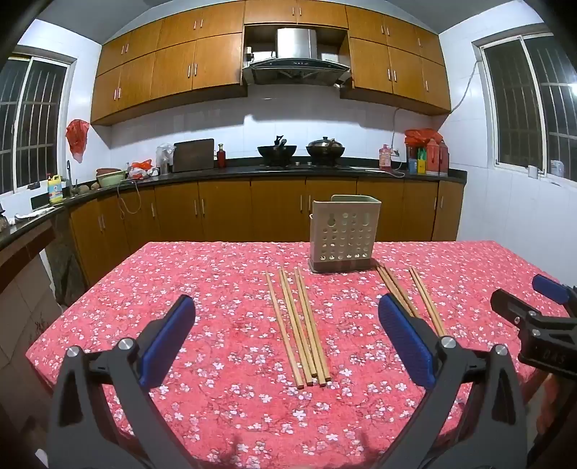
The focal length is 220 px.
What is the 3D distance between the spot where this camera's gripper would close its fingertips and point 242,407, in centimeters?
14.1

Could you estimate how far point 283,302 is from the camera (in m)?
0.334

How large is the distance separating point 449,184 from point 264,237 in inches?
64.18

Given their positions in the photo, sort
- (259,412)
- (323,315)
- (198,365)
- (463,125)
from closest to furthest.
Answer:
(259,412) < (198,365) < (323,315) < (463,125)

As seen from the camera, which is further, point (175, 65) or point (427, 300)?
point (175, 65)

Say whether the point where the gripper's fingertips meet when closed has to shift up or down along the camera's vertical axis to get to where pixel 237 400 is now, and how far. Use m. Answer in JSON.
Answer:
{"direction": "down", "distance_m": 0.128}

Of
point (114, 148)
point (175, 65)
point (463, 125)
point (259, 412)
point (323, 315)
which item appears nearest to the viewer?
point (259, 412)

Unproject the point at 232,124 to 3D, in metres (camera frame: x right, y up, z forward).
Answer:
(-0.497, 1.006, 1.790)

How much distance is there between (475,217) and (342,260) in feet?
6.037

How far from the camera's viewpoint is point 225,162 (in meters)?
1.882

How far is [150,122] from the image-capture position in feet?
5.585

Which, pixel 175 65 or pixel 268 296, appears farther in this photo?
pixel 175 65

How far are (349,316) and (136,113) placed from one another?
2392mm

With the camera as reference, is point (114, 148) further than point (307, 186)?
Yes

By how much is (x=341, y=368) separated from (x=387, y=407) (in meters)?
0.073

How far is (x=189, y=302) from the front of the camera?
0.333ft

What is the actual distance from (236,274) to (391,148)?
2.113 m

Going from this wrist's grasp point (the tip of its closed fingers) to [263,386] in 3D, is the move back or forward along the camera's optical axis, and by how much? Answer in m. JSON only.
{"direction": "forward", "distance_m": 0.059}

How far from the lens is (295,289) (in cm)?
36.9

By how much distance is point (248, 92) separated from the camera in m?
1.704

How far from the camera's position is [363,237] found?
16.03 inches

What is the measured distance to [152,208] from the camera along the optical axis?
1432 millimetres

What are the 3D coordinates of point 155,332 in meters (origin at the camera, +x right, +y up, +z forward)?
(-0.054, -0.039, 0.072)

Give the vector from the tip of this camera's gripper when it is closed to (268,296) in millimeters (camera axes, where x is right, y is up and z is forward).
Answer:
(-31, -64, 218)

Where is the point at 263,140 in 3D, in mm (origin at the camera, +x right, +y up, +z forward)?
(-213, 847, 1857)

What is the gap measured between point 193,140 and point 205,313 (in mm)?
1959

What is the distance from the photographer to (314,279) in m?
0.400
